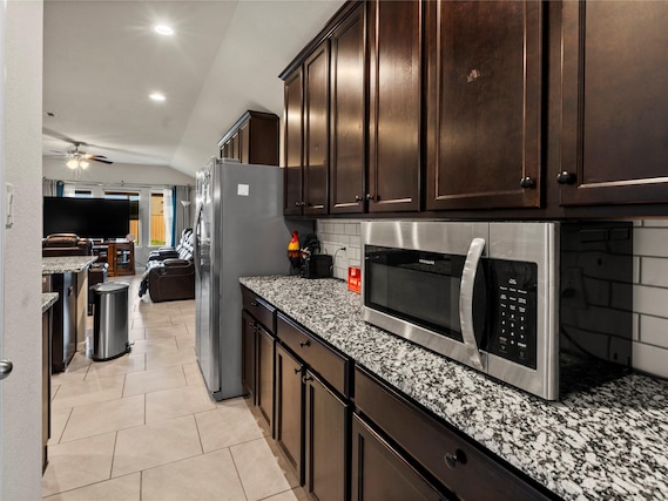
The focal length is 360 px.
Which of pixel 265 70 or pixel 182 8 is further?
pixel 265 70

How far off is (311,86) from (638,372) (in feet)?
6.93

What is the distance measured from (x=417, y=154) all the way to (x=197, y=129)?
4.61 m

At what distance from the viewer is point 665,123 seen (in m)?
0.74

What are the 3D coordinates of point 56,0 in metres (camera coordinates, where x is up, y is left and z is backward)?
(1.63, 1.81, -2.24)

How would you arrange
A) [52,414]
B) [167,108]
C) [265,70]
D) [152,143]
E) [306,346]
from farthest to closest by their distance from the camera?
[152,143]
[167,108]
[265,70]
[52,414]
[306,346]

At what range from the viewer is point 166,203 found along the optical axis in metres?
9.09

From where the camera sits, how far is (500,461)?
74 centimetres

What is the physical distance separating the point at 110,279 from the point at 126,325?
519 cm

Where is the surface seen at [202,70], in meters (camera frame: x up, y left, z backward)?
(1.70, 1.25, -3.32)

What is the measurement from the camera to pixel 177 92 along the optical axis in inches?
153

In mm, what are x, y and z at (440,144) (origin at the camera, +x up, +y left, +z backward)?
(371, -372, -1276)

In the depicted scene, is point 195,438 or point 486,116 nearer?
point 486,116

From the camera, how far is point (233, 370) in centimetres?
261

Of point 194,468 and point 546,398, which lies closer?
point 546,398

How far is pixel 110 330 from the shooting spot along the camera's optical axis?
10.7ft

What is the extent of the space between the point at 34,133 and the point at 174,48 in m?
2.08

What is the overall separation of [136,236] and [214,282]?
766 centimetres

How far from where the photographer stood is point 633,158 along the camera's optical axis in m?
0.79

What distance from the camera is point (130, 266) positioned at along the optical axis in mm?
8454

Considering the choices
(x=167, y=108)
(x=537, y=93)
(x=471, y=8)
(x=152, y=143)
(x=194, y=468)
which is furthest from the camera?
(x=152, y=143)

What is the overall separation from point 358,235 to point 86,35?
2644mm

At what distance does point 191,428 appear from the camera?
2234 mm
